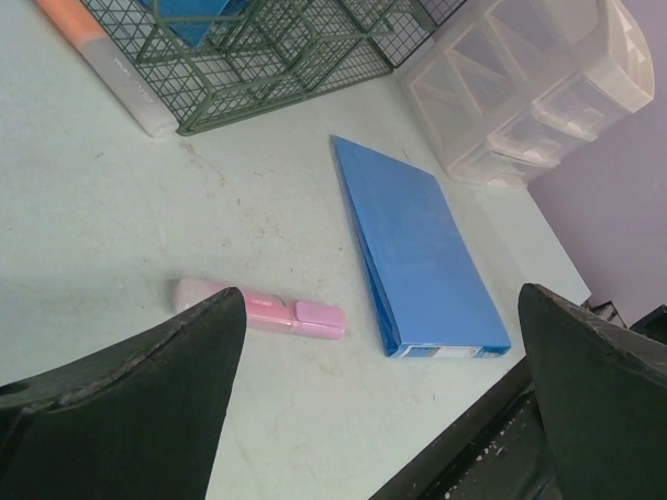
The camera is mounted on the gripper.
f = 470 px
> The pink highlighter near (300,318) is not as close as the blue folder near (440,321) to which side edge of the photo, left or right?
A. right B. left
A.
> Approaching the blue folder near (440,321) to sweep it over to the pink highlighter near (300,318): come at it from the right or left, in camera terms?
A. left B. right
B.
